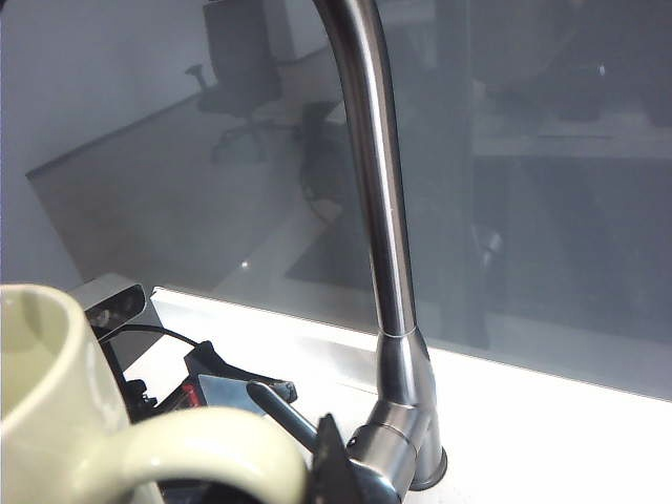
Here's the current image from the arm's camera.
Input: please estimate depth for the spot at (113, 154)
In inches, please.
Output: ~17.9 inches.
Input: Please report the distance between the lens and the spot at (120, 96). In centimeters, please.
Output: ~41.1 centimeters.
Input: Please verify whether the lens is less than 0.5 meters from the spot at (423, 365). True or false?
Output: True.
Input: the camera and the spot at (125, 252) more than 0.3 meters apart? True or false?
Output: True.
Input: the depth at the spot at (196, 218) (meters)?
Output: ~0.457 meters.
